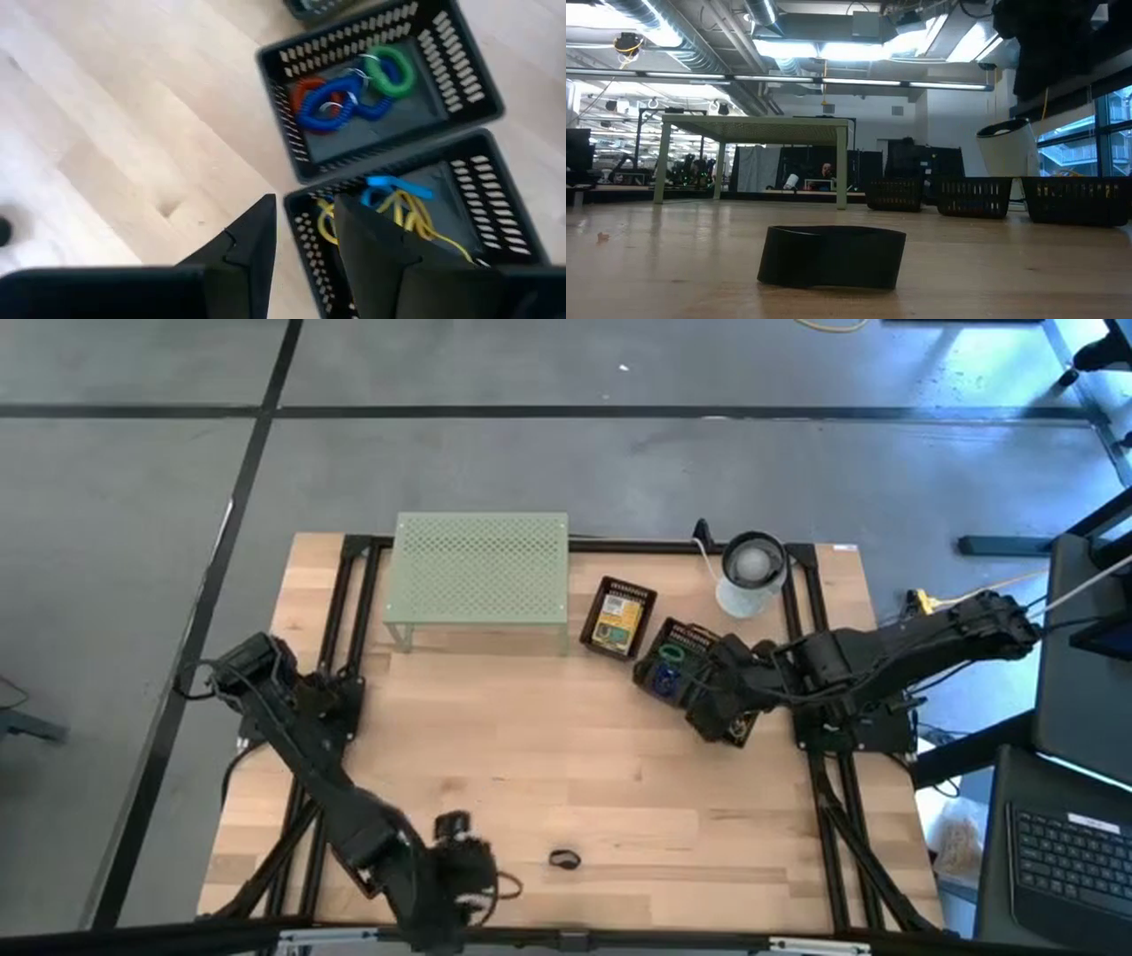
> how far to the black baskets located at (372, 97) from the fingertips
18 cm
